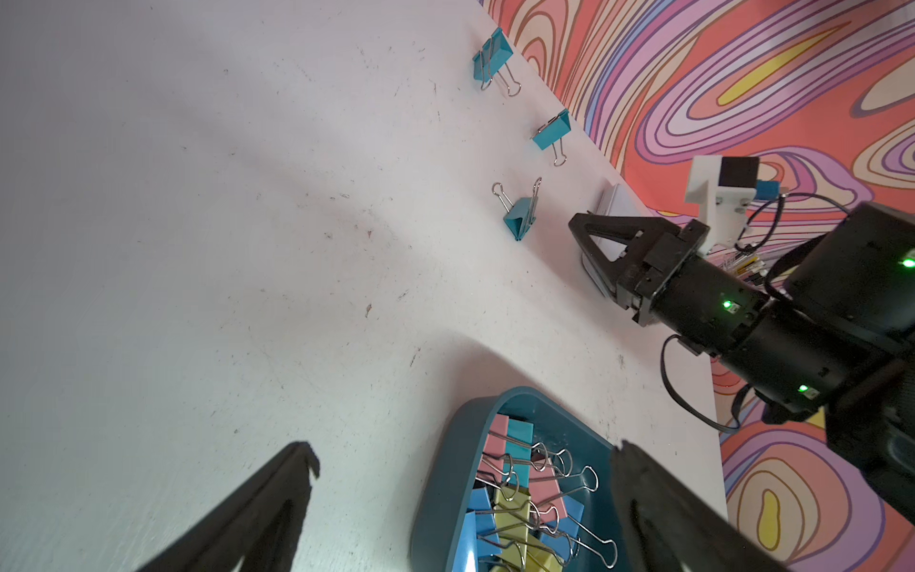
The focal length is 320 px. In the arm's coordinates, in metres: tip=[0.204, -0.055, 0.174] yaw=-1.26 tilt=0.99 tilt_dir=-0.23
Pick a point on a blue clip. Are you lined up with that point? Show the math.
Blue clip: pixel (493, 54)
Going straight down, the gripper lands at: (310, 426)
Offset right in the image ≈ 0.144 m
Offset up in the image ≈ 0.391 m
Image right, in the arm's axes = (cos(yaw), sin(yaw)) = (cos(-1.26), sin(-1.26)) = (0.306, -0.952)
Image up, in the arm's axes = (-sin(yaw), cos(yaw)) = (0.952, 0.306)
Move = offset right × image right + offset up × image up = 0.144 × (0.306, -0.952) + 0.391 × (0.952, 0.306) = (0.416, -0.017) m
Goal = tip + move = (0.204, -0.055) + (0.416, -0.017) = (0.620, -0.072) m
Distance to move = √(0.416² + (-0.017)²) = 0.416 m
Lined up (within 0.02 m)? 0.416 ≥ 0.02, so no
